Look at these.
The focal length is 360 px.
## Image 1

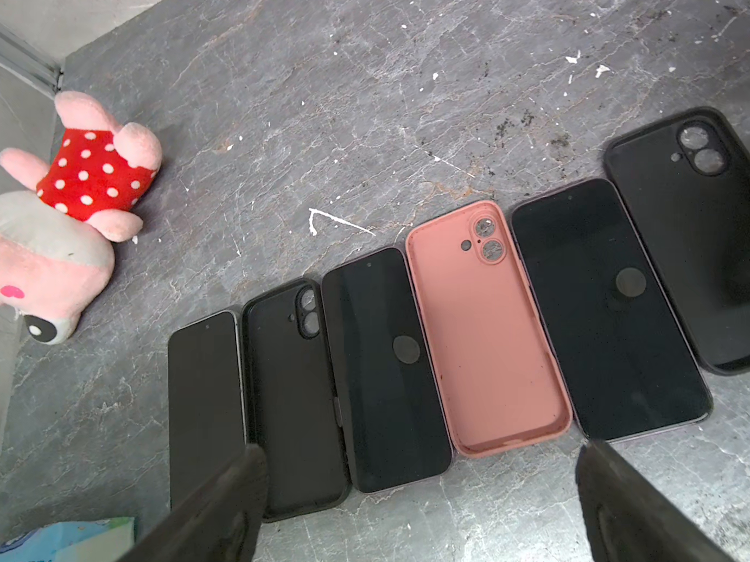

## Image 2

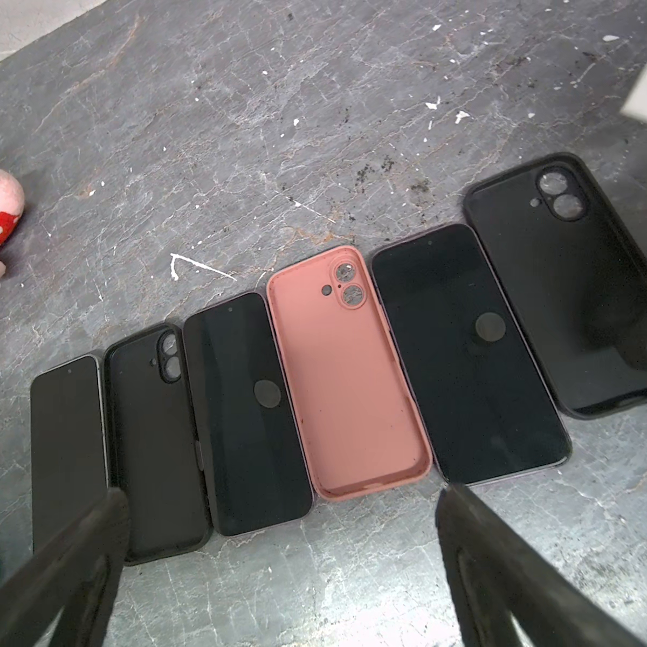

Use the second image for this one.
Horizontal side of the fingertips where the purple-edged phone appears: right
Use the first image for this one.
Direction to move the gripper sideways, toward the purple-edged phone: right.
